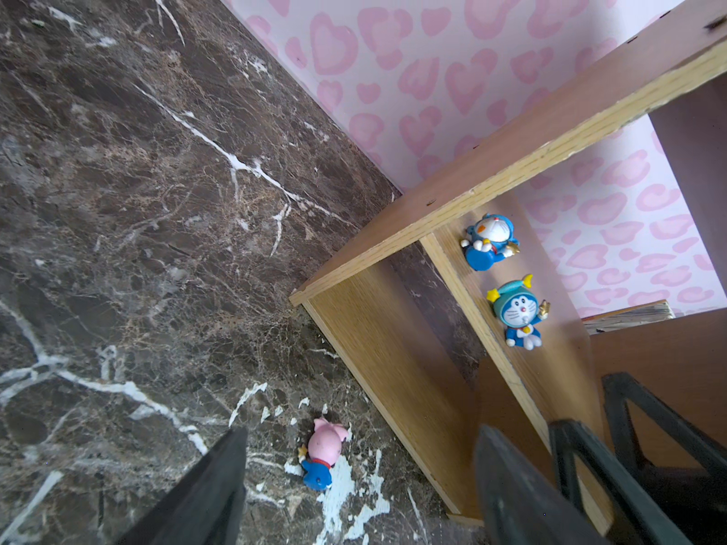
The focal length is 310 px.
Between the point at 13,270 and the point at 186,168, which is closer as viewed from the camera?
the point at 13,270

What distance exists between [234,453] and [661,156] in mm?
677

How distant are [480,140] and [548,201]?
18.2cm

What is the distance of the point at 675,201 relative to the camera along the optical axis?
525 millimetres

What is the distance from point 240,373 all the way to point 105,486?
0.326ft

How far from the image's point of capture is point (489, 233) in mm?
227

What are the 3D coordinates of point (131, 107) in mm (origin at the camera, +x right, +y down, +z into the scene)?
(-204, -136, 269)

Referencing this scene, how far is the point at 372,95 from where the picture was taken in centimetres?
48.1

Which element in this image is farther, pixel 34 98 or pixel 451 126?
pixel 451 126

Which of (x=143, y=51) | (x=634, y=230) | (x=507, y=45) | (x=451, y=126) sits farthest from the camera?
(x=634, y=230)

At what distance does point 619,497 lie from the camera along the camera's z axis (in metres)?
0.143

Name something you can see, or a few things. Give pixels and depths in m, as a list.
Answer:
- pink toy (324, 453): 0.264 m

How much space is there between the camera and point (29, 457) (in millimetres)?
167

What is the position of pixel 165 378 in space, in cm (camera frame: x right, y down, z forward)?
(-14.4, 7.2, 22.2)

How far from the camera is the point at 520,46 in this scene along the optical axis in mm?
408

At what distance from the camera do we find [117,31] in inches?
11.12

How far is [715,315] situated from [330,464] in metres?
0.471

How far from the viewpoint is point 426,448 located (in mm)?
356
